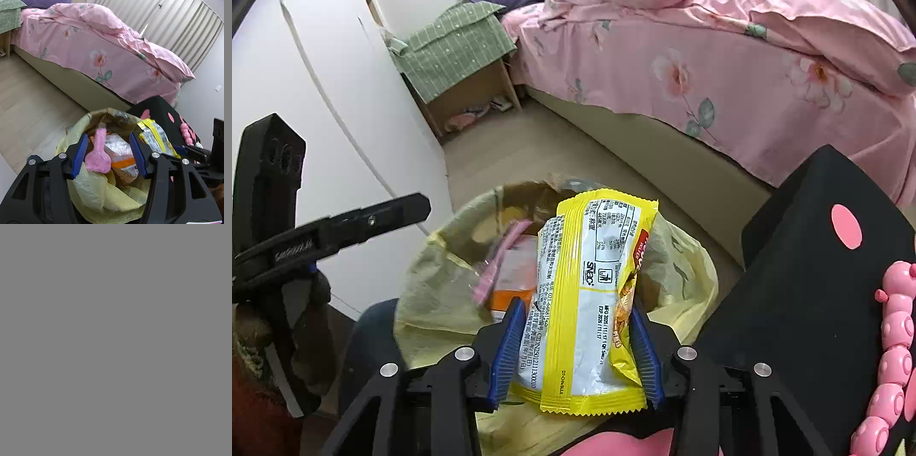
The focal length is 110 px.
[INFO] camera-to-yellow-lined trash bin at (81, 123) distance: 173 millimeters
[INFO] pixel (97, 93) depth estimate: 669 millimeters
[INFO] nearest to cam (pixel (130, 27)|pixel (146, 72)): pixel (146, 72)
